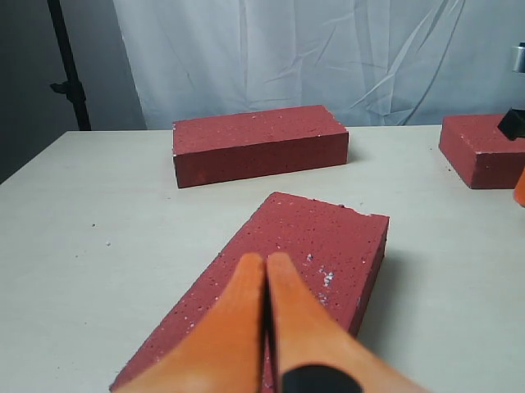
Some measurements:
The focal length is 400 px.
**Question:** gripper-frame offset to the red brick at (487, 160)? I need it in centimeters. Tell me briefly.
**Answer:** You'd move 26.4 cm right, 7.6 cm down and 35.5 cm forward.

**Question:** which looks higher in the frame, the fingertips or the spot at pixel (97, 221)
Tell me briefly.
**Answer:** The spot at pixel (97, 221) is higher in the frame.

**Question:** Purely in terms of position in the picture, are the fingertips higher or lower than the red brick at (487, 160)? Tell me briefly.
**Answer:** In the picture, the fingertips appear lower than the red brick at (487, 160).

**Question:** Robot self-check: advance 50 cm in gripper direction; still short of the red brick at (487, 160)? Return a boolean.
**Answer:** false

